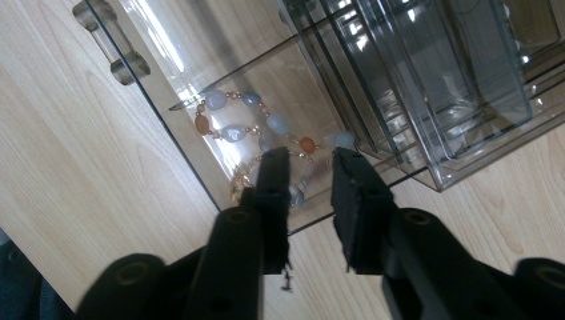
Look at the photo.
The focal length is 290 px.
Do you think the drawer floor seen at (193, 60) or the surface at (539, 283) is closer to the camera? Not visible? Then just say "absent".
the surface at (539, 283)
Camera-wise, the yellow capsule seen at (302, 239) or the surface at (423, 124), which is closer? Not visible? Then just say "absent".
absent
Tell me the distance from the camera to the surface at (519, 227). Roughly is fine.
I'd say 0.24 metres.
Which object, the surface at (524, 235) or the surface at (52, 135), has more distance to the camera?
That would be the surface at (524, 235).
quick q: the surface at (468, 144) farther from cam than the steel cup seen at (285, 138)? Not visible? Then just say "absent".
absent
